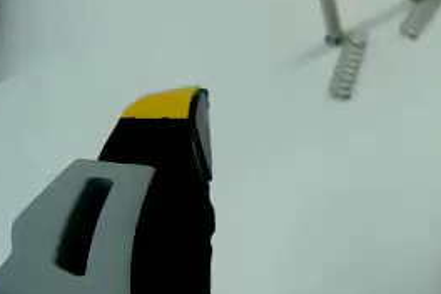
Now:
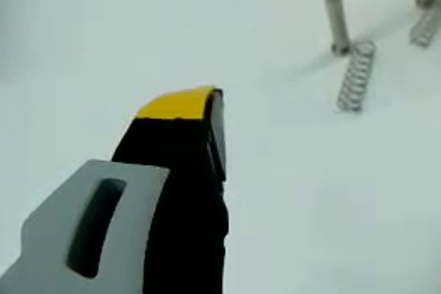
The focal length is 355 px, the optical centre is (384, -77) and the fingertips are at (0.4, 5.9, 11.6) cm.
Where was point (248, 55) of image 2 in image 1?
[246, 47]
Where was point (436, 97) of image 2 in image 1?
[424, 87]
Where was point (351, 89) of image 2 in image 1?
[343, 78]
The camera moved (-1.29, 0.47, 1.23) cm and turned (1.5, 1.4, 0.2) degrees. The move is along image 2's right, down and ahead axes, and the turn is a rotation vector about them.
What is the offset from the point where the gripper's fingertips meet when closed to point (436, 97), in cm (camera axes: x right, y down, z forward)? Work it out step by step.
Match in image 1: (424, 87)
Lens distortion: too large to triangulate
Depth ≈ 21.3 cm
Right of the camera ≈ 3.4 cm
Down from the camera ≈ 11.5 cm
From the fingertips = (right, down, depth) - fingertips = (3.4, 11.5, 21.3) - (0.4, 5.9, 11.6) = (3.0, 5.6, 9.7) cm
Would closing now pinch that exact spot? no
